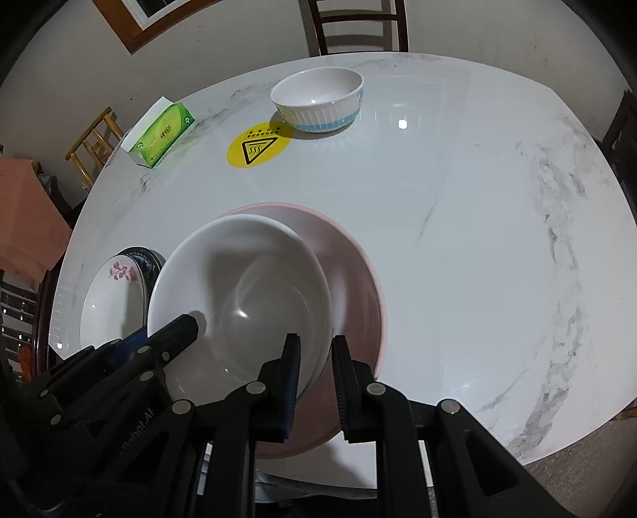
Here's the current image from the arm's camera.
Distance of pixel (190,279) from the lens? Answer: 14.8 centimetres.
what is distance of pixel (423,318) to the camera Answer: 18.2 centimetres.
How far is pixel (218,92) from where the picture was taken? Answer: 41.6 centimetres.
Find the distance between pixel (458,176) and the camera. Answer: 21.6 centimetres.
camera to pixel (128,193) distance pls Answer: 35.7 centimetres.
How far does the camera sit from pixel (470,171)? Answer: 21.5 centimetres.
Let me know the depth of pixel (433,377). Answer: 16.5 centimetres.
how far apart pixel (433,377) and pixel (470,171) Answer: 21.7 centimetres.
